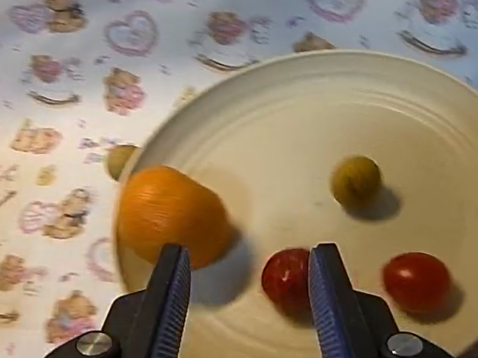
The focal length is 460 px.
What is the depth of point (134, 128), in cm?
30.4
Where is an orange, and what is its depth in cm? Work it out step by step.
Location: (170, 215)
Opposite edges: (119, 193), (227, 251)
Apparent size = √((227 − 119)² + (251 − 193)²) = 123 px
Physical size ≈ 5.3 cm
Distance from the camera = focal length × physical size ÷ apparent size = 460 × 5.3 ÷ 123 = 19.8 cm
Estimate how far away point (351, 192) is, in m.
0.209
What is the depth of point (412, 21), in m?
0.258
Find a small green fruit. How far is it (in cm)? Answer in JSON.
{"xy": [356, 182], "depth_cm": 20.6}
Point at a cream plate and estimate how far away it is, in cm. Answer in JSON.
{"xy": [401, 97], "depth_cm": 24.4}
